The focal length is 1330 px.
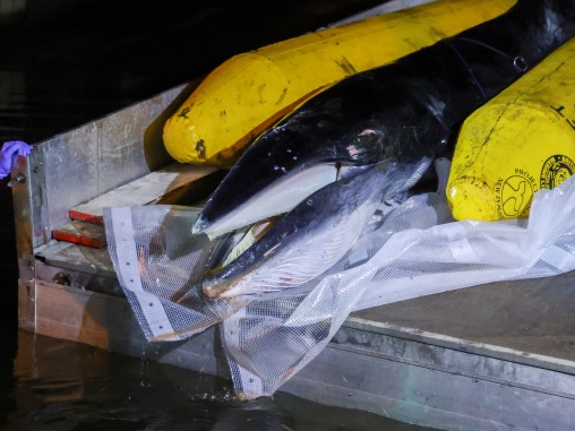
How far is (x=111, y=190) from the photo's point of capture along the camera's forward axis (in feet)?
17.9

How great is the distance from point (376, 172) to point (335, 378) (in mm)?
846

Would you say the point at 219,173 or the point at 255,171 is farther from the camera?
the point at 219,173

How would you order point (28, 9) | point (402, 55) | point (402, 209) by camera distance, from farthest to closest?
1. point (28, 9)
2. point (402, 55)
3. point (402, 209)

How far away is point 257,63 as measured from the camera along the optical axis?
5598 millimetres

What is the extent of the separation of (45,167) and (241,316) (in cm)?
99

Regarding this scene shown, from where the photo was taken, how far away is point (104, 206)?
17.1 feet

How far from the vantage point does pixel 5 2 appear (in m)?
11.8

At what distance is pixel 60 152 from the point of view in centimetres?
502

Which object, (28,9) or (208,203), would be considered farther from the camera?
(28,9)

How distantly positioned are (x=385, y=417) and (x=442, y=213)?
96 centimetres

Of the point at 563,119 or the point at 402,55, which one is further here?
the point at 402,55

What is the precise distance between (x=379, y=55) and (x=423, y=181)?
0.81m

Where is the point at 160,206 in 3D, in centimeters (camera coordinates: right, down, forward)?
(-47, -3, 485)

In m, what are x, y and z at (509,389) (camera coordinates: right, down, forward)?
(0.70, 0.55, 4.21)

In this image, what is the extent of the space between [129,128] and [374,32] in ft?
4.41

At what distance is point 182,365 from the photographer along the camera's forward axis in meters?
4.79

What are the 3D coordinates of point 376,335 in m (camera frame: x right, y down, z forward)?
(0.29, 0.39, 4.37)

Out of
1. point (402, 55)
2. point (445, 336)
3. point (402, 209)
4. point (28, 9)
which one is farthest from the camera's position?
point (28, 9)

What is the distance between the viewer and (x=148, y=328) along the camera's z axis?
15.0ft

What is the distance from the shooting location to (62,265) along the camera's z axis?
4.88m

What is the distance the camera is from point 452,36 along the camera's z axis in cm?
605

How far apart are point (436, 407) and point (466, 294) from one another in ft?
1.56
